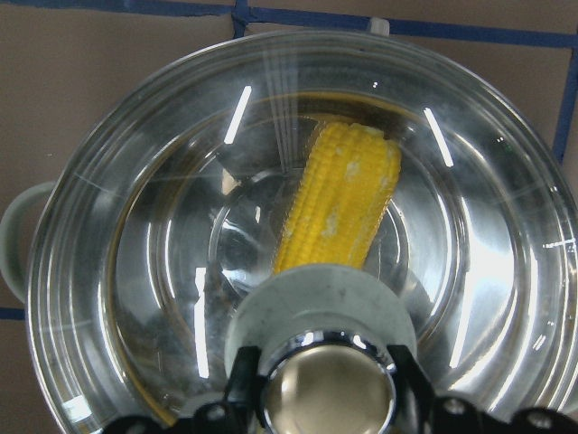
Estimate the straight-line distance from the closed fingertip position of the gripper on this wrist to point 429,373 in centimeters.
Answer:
13.2

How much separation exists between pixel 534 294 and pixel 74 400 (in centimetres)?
22.5

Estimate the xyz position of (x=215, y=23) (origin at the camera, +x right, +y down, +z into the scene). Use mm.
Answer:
(-55, -132, 290)

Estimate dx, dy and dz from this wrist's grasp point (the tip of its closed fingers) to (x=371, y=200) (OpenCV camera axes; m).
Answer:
(0.030, -0.067, 0.061)

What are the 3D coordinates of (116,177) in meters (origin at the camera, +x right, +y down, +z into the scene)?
(-0.080, -0.017, 0.189)

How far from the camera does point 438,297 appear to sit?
27.6 centimetres

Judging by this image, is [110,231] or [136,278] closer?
[110,231]

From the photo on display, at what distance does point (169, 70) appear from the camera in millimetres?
176

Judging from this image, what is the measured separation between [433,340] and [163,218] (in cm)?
18.8

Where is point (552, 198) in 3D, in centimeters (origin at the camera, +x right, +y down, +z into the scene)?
(11.4, -0.7, 18.5)

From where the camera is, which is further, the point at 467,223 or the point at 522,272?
the point at 467,223

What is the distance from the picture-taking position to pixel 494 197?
0.206 metres

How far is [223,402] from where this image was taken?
114mm

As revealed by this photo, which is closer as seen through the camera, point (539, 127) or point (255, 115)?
point (255, 115)

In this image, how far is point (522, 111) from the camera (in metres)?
0.302

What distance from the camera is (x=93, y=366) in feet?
0.661

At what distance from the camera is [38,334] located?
185mm

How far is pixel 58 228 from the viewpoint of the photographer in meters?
0.181

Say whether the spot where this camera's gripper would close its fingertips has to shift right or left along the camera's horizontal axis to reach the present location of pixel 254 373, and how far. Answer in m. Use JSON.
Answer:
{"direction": "left", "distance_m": 0.024}

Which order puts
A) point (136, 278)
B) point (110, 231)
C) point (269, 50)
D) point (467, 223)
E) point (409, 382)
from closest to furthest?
point (409, 382) → point (269, 50) → point (110, 231) → point (136, 278) → point (467, 223)

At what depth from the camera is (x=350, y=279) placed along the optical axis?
0.151 metres

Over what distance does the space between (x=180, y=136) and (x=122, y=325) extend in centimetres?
10.2

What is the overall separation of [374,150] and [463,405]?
0.136m

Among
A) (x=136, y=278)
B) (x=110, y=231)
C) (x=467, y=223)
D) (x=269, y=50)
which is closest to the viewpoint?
(x=269, y=50)

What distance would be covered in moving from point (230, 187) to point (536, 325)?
187 millimetres

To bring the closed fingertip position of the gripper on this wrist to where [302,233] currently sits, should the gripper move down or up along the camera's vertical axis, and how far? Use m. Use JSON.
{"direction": "up", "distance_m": 0.049}

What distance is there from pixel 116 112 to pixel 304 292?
0.356 ft
